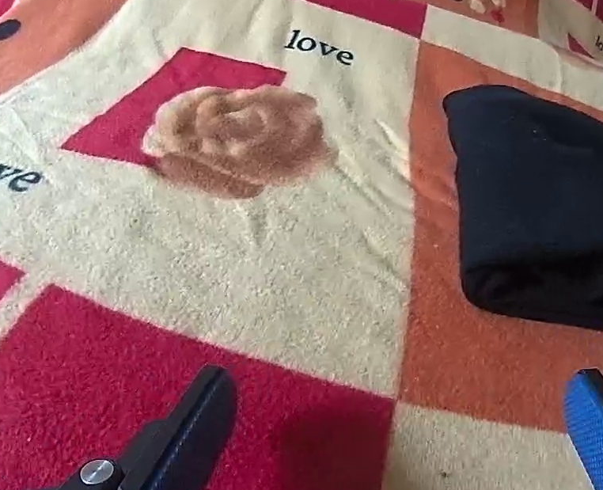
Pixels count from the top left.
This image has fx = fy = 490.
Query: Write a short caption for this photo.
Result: Folded dark cloth on a colorful patterned blanket
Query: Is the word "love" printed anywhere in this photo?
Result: Yes, the word "love" is printed in dark letters on a pale part of the blanket.
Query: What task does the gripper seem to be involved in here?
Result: It seems to be folding or picking up a dark piece of cloth.
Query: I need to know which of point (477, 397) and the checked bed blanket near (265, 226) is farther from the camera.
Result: the checked bed blanket near (265, 226)
